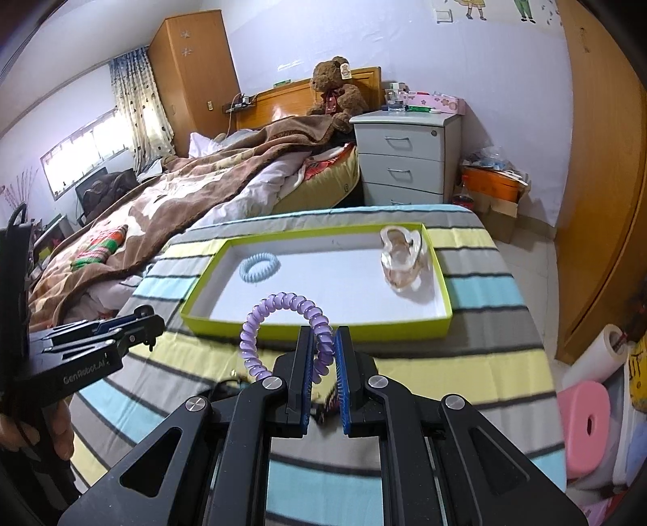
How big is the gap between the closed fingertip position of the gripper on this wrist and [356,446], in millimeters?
100

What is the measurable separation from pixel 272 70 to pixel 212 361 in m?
2.123

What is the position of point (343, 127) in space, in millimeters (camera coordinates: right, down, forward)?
(100, -655, 990)

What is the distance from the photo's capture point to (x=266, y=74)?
5.023ft

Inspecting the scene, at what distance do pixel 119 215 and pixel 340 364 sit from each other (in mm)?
1694

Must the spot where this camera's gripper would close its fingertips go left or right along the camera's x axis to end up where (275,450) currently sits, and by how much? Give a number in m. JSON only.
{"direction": "left", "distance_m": 0.037}

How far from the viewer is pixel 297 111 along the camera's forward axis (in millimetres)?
1514

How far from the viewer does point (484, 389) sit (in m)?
0.158

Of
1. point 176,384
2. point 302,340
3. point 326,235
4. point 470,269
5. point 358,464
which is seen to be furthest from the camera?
point 326,235

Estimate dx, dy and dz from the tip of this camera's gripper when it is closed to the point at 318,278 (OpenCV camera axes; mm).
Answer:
(-5, -29, 168)

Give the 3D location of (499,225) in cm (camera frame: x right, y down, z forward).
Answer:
(84.3, -22.1, 95.2)

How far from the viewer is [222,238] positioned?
0.428m

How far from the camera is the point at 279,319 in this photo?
26.0cm

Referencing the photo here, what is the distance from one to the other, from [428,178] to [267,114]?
58.64 inches

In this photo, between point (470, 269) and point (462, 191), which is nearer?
point (470, 269)

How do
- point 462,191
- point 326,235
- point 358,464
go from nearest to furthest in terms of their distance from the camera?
point 358,464
point 326,235
point 462,191

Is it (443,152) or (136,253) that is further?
(443,152)

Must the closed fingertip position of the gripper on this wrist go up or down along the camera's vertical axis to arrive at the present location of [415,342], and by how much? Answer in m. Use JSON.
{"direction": "down", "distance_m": 0.028}

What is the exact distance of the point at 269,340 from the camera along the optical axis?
0.241 metres

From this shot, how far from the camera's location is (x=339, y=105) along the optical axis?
99.6 centimetres

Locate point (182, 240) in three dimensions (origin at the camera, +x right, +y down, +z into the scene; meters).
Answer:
(-0.294, -0.066, 0.467)

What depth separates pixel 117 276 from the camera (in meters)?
0.499

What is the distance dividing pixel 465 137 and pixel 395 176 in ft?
1.728

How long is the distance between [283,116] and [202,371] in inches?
74.80

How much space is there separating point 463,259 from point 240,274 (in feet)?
0.953

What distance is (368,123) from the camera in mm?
877

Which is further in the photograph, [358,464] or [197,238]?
[197,238]
